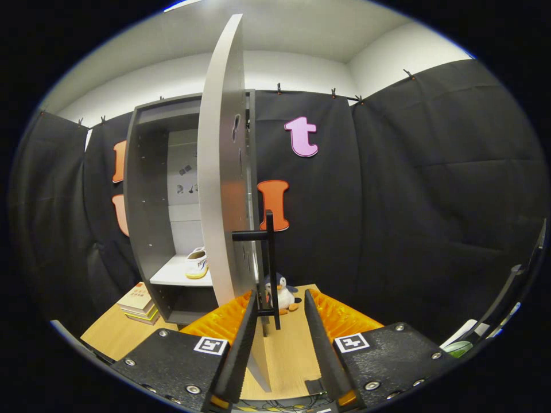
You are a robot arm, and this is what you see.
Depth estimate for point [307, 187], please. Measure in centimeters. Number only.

105.1

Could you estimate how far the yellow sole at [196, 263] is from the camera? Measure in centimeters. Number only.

51.9

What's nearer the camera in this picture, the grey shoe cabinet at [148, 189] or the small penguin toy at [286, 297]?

grey shoe cabinet

